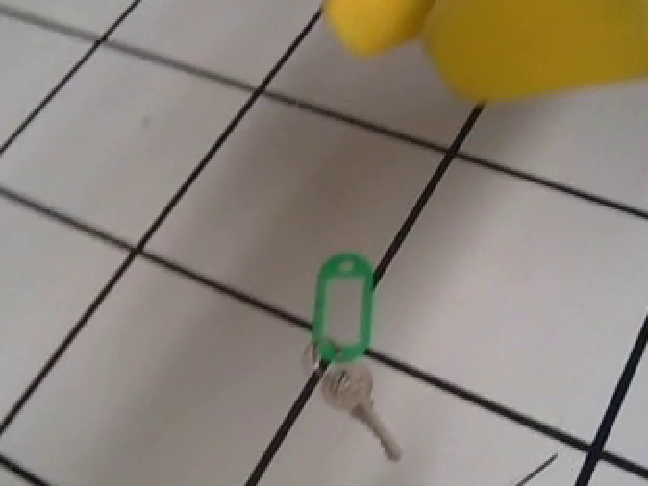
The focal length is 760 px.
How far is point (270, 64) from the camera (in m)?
0.37
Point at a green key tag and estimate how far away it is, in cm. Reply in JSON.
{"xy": [345, 273], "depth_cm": 30.3}
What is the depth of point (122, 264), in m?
0.32
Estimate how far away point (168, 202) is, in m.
0.34
